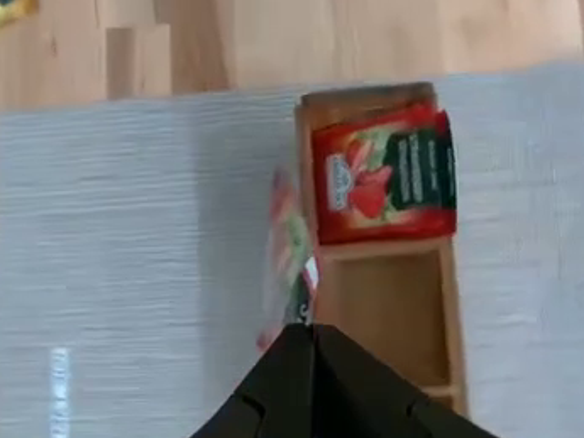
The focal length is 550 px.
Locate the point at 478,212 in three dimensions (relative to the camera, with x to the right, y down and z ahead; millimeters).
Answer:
(115, -4, 348)

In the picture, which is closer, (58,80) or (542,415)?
(542,415)

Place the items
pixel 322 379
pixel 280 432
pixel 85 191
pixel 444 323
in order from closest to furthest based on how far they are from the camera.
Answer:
pixel 280 432
pixel 322 379
pixel 444 323
pixel 85 191

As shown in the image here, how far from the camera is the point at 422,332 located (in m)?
0.321

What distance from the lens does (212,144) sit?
1.185 ft

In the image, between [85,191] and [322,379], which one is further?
[85,191]

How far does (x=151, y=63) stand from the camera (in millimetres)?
373

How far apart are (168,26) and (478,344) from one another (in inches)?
11.34

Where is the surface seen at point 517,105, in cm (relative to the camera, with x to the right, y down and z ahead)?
(14.2, -7.1, 36.0)

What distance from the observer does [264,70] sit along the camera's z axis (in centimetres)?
37.0

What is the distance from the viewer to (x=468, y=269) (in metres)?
0.342

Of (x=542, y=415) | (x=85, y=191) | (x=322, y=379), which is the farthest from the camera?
(x=85, y=191)

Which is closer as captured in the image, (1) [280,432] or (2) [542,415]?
(1) [280,432]

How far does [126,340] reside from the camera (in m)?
0.340

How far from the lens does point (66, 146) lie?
36.4 cm

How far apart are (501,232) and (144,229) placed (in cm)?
22.4

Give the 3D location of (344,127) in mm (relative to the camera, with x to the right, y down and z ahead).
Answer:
(28, -50, 309)

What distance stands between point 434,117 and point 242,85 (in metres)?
0.135

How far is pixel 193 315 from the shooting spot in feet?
1.122

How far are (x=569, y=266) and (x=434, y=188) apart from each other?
0.117m

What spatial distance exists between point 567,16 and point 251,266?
0.260m

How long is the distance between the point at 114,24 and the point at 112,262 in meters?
0.164

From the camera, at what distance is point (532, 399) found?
32.7 cm
